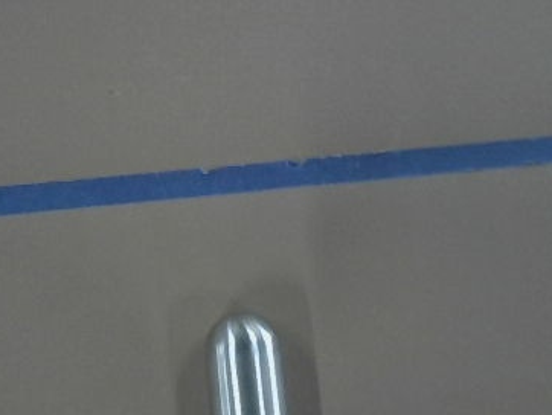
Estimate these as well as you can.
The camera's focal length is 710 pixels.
From this vantage point, how far off is the spot at pixel <162, 316>?
23.8 centimeters
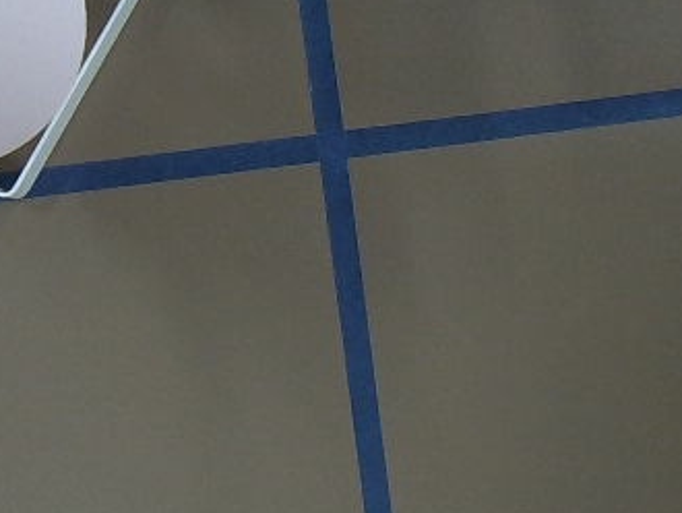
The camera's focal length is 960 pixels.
From this vantage point, how far off is the spot at pixel <561, 249>?
34.9 centimeters
